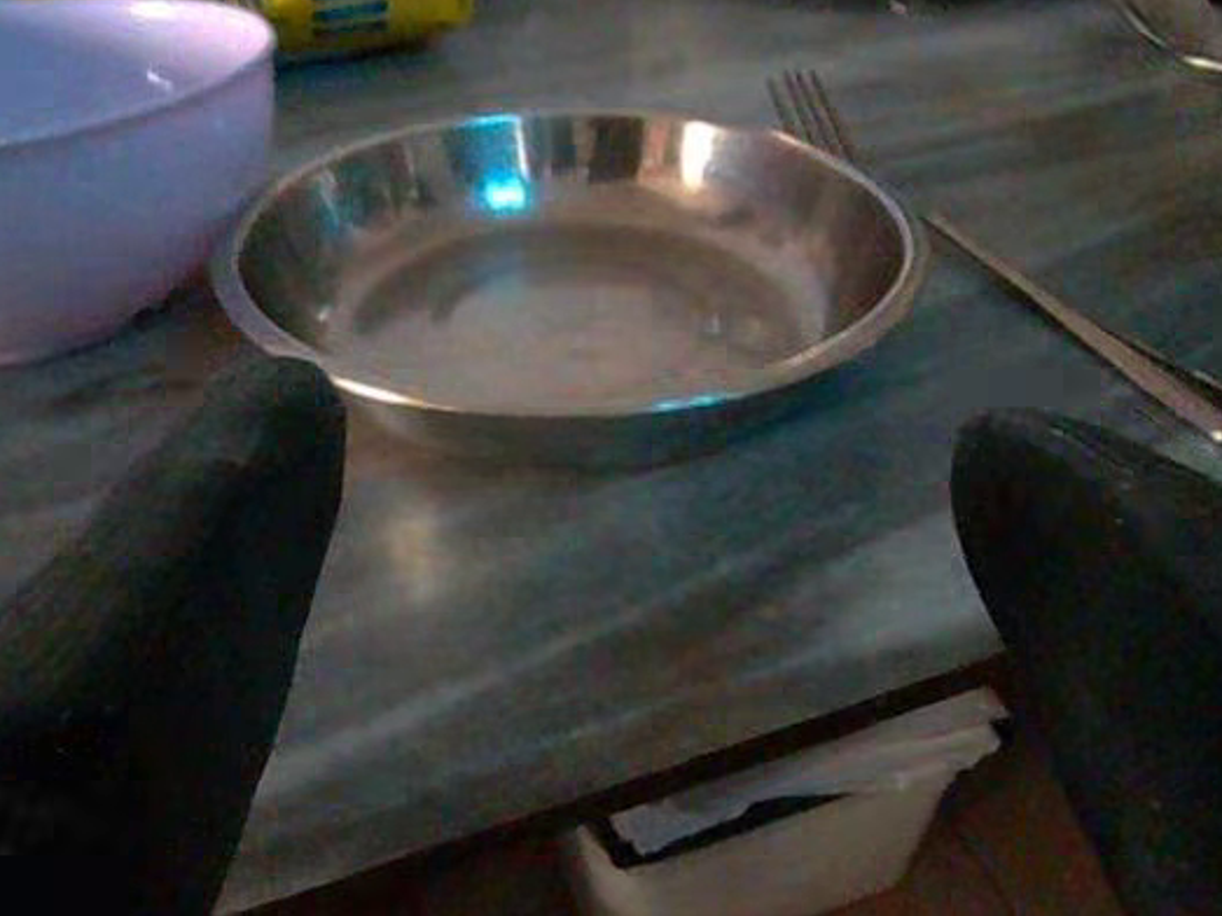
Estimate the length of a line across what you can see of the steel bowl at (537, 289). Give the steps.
Actual size ≈ 14.2 cm
Endpoints: (218, 289), (914, 289)
Size in pixels = 914 - 218 = 696 px
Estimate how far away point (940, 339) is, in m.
0.22
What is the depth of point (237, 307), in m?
0.19
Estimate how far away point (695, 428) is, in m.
0.17
